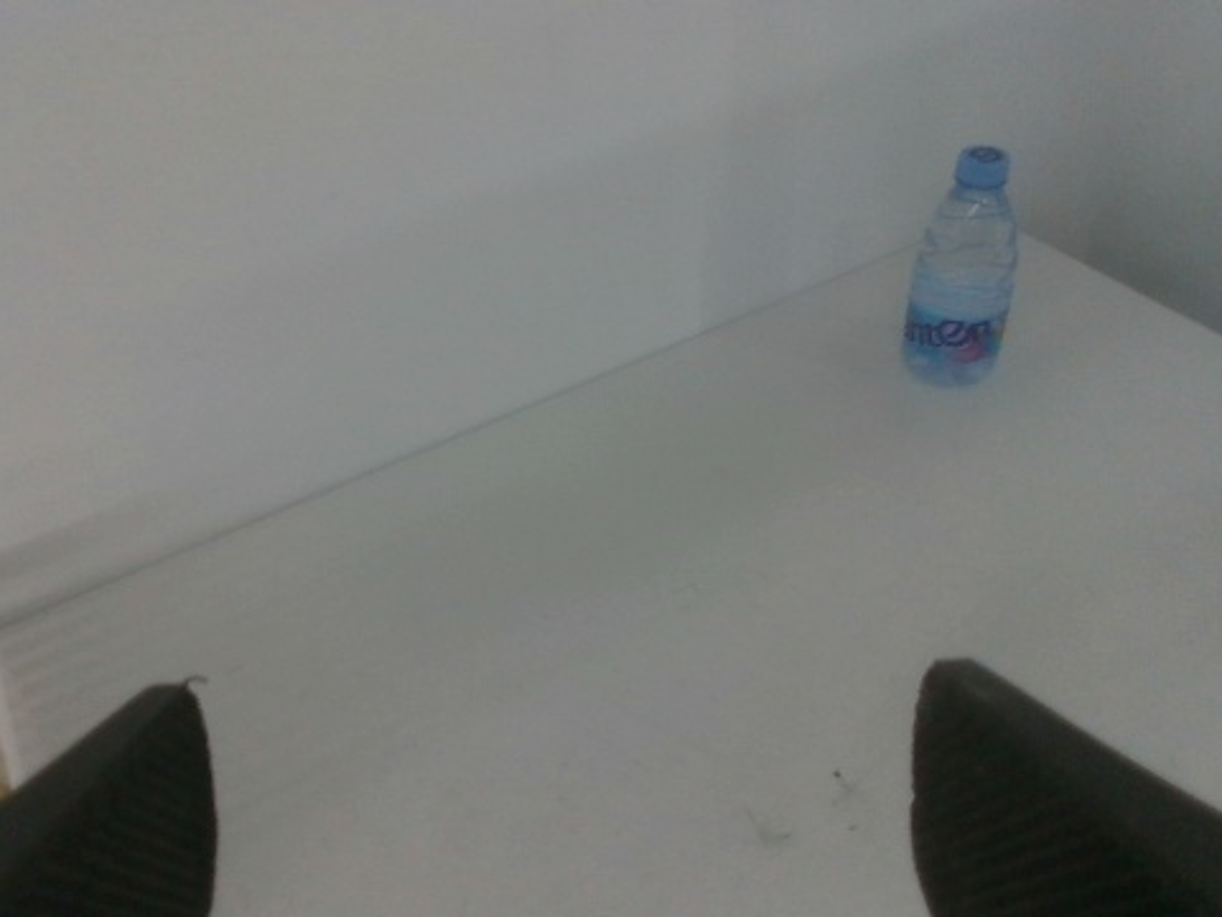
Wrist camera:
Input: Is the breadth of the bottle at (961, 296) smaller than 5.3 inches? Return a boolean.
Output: True
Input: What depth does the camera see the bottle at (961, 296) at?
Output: About 75.0 centimetres
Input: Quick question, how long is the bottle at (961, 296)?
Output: About 15.5 centimetres
